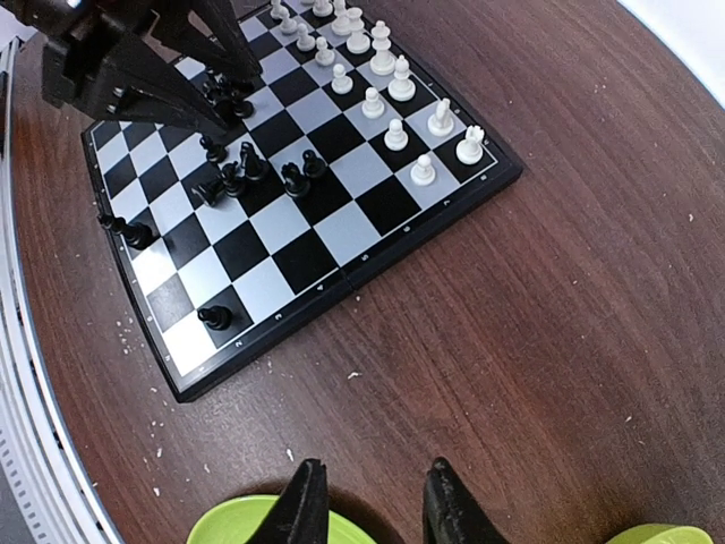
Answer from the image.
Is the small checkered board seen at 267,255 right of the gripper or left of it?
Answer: Left
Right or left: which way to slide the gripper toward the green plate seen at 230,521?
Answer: Left
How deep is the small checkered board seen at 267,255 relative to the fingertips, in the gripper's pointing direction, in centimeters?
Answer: ~16.2 centimeters
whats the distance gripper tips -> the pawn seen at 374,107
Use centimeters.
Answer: ~23.0 centimeters
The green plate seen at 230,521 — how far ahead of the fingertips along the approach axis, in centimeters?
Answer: ~6.0 centimeters
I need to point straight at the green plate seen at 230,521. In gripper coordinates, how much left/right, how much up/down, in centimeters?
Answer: 9.4 centimeters to the left; 15.2 centimeters down
